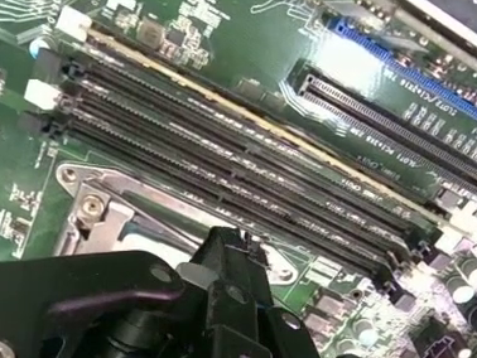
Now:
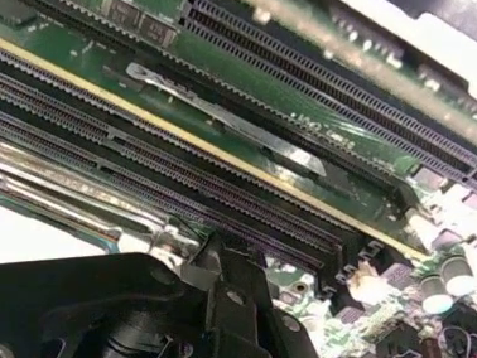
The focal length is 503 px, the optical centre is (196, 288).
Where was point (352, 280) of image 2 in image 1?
[406, 273]
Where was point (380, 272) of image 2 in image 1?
[428, 263]
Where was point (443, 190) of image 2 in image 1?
[460, 207]
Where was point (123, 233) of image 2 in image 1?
hidden
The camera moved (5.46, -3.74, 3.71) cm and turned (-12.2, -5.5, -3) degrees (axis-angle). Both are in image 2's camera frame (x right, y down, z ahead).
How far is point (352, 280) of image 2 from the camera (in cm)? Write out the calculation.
Match in image 1: (406, 273)
Lens distortion: small
Corrected for the turn = (406, 273) rotated by (12.2, 5.5, 3) degrees = (476, 173)
Shift in x = 476 - 352 = 124 px
Pixels from centre = 476 - 196 = 280 px
Depth = (focal length * move right - pixels from centre * move ahead) / shift = (503 * 5.46 - 280 * 3.71) / 124 = (2746.38 - 1038.8) / 124 = 1707.58 / 124 = 13.8 cm
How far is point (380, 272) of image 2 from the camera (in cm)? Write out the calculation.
Match in image 1: (428, 263)
Lens distortion: small
Corrected for the turn = (428, 263) rotated by (12.2, 5.5, 3) degrees = (503, 163)
Shift in x = 503 - 380 = 123 px
Pixels from centre = 503 - 196 = 307 px
Depth = (focal length * move right - pixels from centre * move ahead) / shift = (503 * 5.46 - 307 * 3.71) / 123 = (2746.38 - 1138.97) / 123 = 1607.41 / 123 = 13.1 cm
